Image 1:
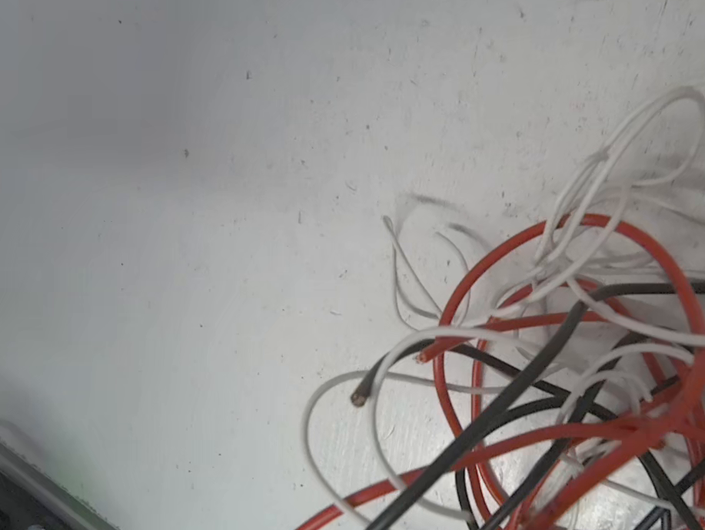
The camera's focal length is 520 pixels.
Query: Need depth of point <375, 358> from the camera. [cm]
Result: Around 20.5 centimetres.
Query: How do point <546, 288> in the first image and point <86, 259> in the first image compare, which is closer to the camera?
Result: Point <546, 288> in the first image, it seems.
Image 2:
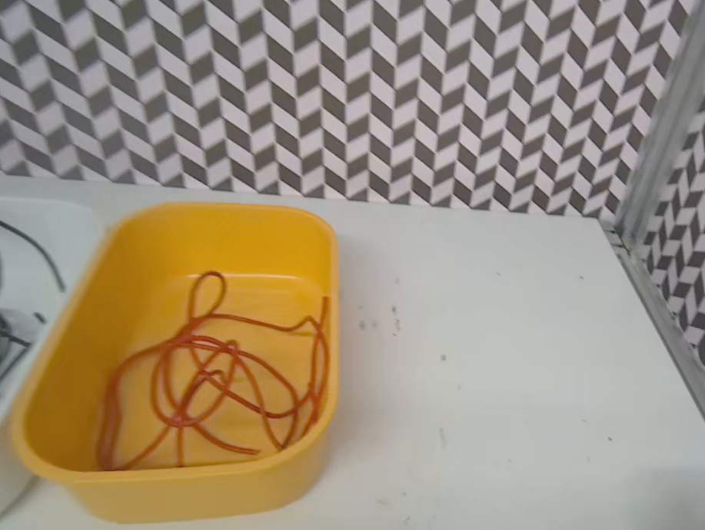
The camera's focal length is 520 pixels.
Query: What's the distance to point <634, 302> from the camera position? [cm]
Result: Maybe 49.1 centimetres.
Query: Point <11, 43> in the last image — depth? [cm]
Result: Maybe 56.5 centimetres.
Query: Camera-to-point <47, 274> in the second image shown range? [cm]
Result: About 49.9 centimetres.
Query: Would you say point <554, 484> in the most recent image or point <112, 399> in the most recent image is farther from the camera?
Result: Point <112, 399> in the most recent image is more distant.
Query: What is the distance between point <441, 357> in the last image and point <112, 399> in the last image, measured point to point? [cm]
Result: approx 25.3 centimetres
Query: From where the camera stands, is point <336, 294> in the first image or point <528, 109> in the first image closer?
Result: Closer: point <528, 109> in the first image
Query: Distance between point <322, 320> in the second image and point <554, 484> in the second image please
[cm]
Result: It comes to 22.3 centimetres.
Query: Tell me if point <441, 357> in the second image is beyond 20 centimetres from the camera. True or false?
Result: True
